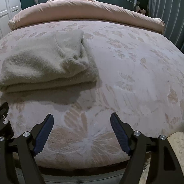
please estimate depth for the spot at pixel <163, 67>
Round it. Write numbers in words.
Thirty-three centimetres
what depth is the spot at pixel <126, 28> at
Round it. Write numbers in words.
Sixty-one centimetres
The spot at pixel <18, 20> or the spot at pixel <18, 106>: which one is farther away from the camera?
The spot at pixel <18, 20>
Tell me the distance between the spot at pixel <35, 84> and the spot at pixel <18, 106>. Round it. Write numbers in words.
Seven centimetres
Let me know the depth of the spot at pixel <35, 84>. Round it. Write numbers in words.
Nineteen centimetres
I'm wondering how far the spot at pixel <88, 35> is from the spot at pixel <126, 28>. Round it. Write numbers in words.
Forty-two centimetres
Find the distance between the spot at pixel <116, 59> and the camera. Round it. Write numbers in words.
Thirty centimetres
